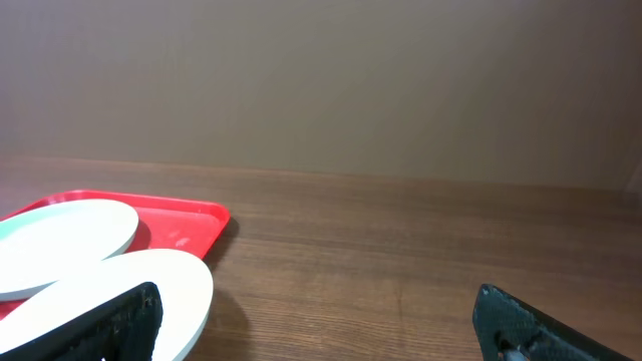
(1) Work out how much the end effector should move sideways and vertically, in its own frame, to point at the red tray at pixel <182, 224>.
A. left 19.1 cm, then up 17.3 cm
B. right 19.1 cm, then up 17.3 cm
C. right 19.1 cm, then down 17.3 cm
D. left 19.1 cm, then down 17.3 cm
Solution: D
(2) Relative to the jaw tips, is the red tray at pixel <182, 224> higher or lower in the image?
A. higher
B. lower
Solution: A
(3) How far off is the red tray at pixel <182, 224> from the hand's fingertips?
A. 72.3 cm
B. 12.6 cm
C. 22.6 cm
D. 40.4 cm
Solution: D
